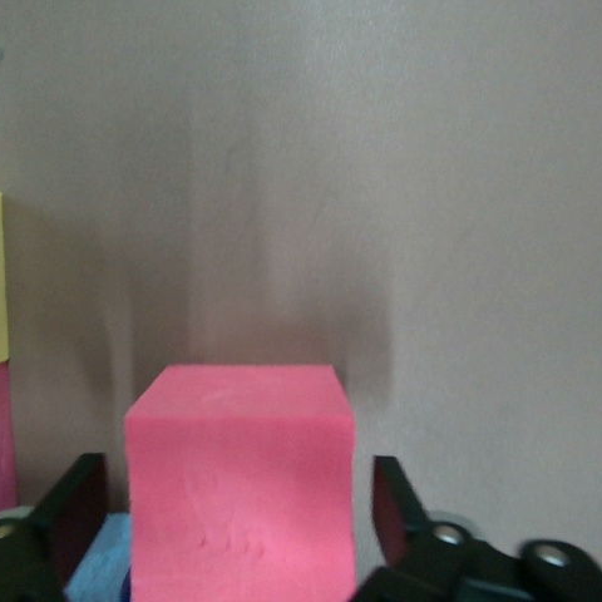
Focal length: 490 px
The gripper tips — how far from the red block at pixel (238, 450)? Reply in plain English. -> The straight-line distance between the gripper tips and the red block at pixel (238, 450) is 5 centimeters.
